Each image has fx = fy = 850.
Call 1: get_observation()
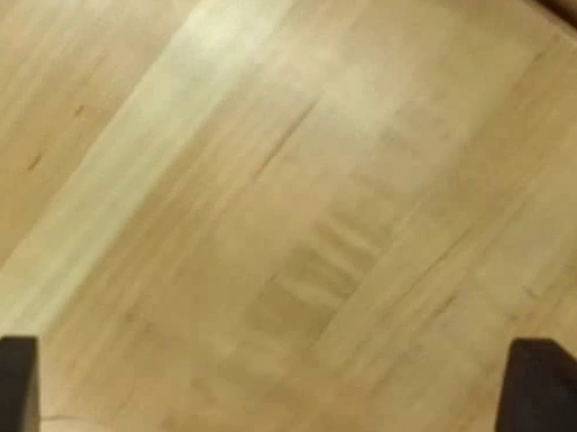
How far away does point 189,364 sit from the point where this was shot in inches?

11.8 inches

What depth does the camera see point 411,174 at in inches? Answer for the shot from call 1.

12.5 inches

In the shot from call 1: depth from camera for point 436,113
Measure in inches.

12.6 inches

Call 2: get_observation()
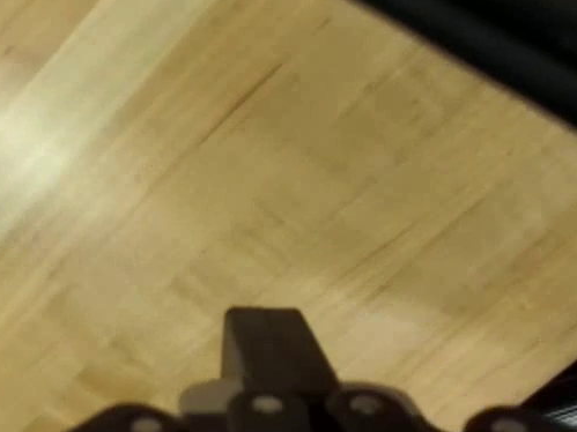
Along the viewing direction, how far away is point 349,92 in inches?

11.0 inches

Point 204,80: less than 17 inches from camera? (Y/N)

Y

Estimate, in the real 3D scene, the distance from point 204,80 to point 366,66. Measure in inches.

2.0 inches

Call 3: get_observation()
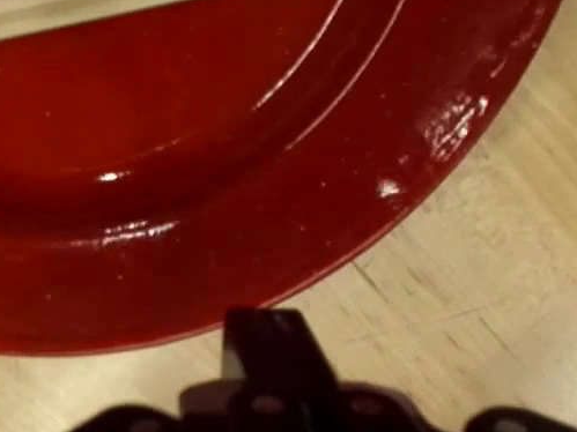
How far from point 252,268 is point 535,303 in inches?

4.2 inches

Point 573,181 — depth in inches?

11.0 inches

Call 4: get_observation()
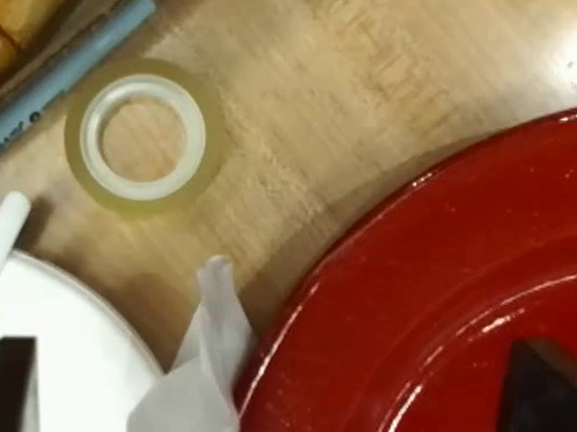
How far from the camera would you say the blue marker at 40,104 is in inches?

9.6 inches

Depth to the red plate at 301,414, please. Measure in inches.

9.6 inches

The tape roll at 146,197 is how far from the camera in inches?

9.7 inches

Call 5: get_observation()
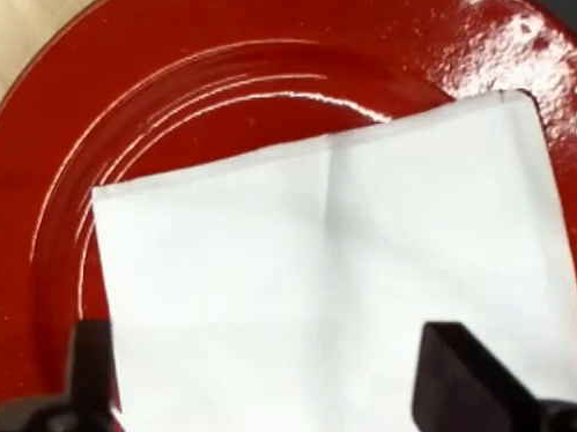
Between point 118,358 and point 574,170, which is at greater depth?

point 118,358

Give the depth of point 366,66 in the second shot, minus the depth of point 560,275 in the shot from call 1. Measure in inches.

-1.9 inches

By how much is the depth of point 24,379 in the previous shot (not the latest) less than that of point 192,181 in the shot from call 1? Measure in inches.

6.9 inches

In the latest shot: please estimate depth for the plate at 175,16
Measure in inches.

12.1 inches

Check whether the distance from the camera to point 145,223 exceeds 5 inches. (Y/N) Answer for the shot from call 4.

Y

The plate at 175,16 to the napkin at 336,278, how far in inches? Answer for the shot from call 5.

4.3 inches

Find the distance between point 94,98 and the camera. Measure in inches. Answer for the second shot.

10.4 inches

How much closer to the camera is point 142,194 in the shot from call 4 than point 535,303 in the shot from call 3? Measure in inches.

1.9 inches

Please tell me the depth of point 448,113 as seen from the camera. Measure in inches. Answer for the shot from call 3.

9.1 inches

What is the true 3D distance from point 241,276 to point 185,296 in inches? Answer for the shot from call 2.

0.8 inches

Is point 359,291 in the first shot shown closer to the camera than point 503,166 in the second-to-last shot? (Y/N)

N

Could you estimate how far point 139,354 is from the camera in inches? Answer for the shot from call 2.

11.6 inches

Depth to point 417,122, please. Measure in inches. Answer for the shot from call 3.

9.1 inches

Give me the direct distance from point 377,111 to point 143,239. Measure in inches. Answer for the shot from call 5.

3.9 inches

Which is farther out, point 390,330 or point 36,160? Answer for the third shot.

point 390,330

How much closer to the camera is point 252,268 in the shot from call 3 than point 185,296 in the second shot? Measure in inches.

2.2 inches

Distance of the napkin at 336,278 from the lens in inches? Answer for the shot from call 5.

12.0 inches

